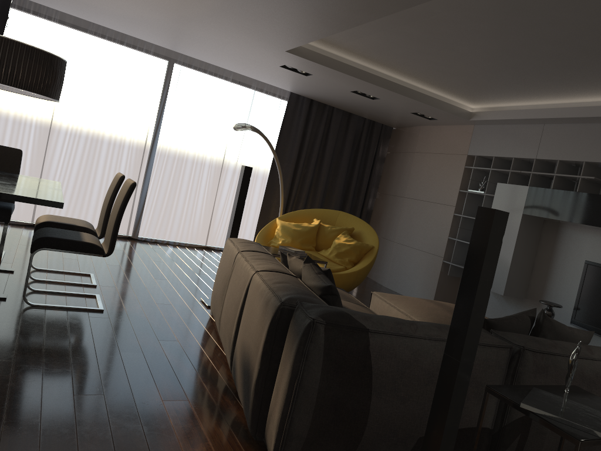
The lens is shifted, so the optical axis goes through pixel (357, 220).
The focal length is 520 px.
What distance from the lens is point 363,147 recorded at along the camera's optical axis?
331 inches

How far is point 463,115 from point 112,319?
4.68m

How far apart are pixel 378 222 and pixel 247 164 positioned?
2.32 m

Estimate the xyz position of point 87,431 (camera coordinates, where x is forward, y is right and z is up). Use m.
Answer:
(2.16, -1.13, -0.88)

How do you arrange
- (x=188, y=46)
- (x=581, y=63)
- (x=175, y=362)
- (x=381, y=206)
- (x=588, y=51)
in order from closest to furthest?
(x=175, y=362) < (x=588, y=51) < (x=581, y=63) < (x=188, y=46) < (x=381, y=206)

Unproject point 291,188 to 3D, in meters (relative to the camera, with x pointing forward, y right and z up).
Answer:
(7.89, -1.01, 0.48)

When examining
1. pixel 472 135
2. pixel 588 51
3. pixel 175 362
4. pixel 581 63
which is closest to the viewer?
pixel 175 362

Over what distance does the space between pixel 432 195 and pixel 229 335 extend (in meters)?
4.64

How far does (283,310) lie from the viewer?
2.35 metres

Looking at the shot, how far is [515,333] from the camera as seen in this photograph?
8.79 ft

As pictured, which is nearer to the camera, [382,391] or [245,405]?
[382,391]

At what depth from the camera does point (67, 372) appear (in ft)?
8.69

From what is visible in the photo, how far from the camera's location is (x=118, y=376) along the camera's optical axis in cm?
274

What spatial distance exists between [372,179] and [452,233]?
7.20ft

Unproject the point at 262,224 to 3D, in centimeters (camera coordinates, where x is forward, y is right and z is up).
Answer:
(765, -140, -6)

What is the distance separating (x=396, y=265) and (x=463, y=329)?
19.0ft

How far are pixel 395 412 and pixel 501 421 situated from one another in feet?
2.10

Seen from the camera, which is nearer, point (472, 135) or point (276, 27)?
point (276, 27)

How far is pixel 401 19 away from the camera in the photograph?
4151 millimetres

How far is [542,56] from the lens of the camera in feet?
14.0

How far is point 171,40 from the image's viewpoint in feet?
19.3

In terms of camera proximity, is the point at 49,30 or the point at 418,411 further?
the point at 49,30

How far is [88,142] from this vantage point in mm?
6446
